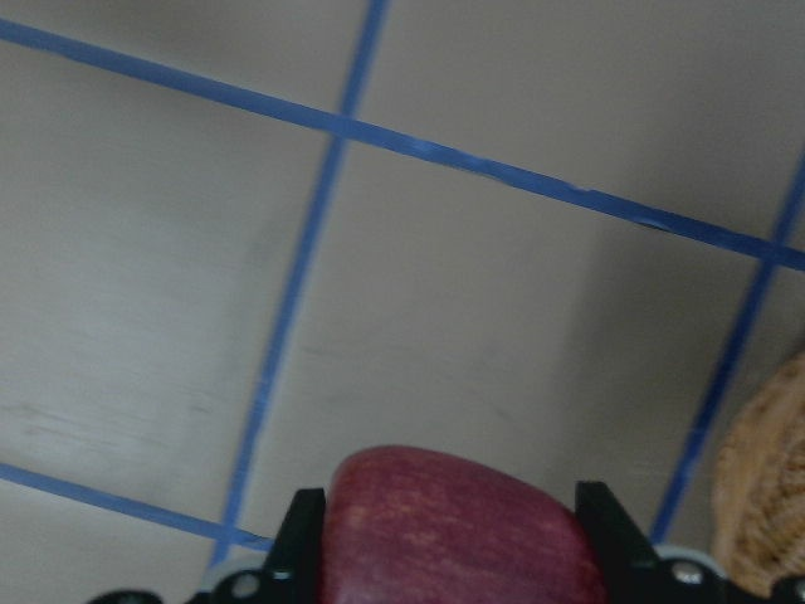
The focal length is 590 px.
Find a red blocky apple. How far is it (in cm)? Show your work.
Pixel: (429, 527)
Opposite edges: (325, 524), (577, 524)
Span in pixels = 577 - 325 = 252 px
Real span ≈ 6.1 cm
Distance = focal length × real span / span in pixels = 590 × 6.1 / 252 = 14.3 cm
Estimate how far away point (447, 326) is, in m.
0.316
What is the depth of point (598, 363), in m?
0.317
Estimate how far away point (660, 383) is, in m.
0.318
